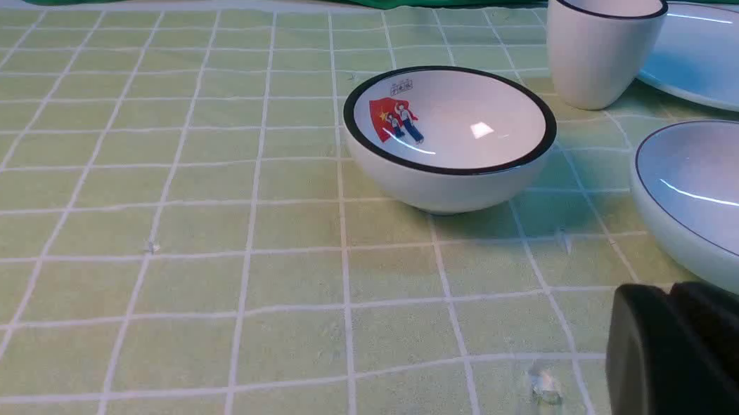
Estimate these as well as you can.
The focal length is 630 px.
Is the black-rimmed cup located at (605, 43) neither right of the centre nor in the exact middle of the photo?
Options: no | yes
no

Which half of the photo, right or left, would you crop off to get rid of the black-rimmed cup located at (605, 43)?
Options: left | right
right

